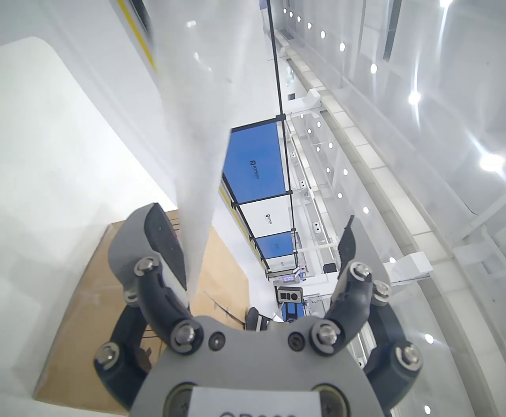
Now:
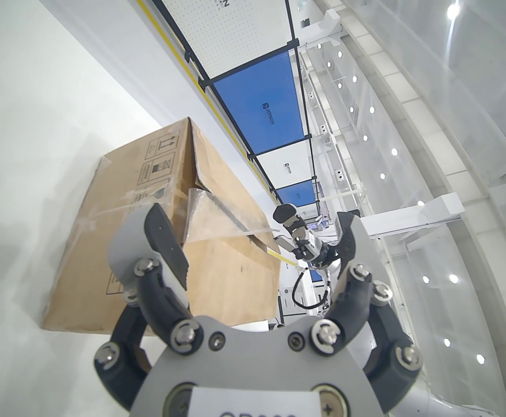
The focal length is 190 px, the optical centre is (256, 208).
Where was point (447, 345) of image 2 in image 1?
[428, 412]
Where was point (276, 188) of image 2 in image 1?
[255, 236]
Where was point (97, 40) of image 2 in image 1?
[108, 93]
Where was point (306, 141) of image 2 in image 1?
[287, 196]
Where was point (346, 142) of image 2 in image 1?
[322, 197]
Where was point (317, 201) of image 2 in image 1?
[295, 252]
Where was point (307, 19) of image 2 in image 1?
[293, 94]
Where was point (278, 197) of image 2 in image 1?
[257, 245]
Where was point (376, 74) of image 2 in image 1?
[349, 143]
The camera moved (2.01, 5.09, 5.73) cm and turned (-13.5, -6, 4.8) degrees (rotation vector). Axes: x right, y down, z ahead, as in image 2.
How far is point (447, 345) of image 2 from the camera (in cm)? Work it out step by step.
Match in image 1: (428, 412)
Lens distortion: too large to triangulate
Depth: about 425.0 cm
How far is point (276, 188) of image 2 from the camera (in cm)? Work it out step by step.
Match in image 1: (255, 236)
Lens distortion: small
Without the rotation = (255, 236) rotated by (13.5, 6, -4.8) degrees = (275, 190)
Shift in y = 190 - 188 = 2 px, too small to triangulate
Depth: about 427.3 cm
